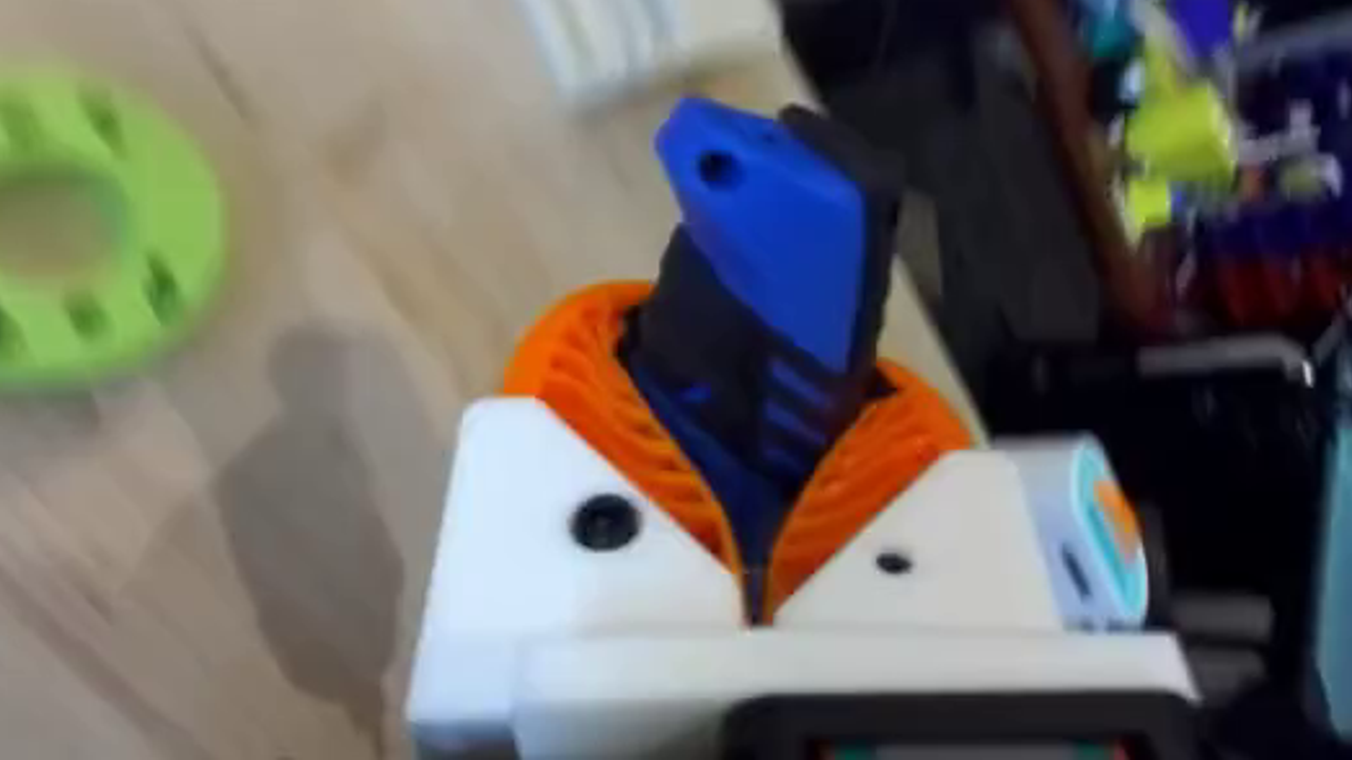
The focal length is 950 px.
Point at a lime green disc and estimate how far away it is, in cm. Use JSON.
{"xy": [11, 329], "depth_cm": 23.2}
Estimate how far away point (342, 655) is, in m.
0.297
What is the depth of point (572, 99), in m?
0.418
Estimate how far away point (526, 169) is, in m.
0.394
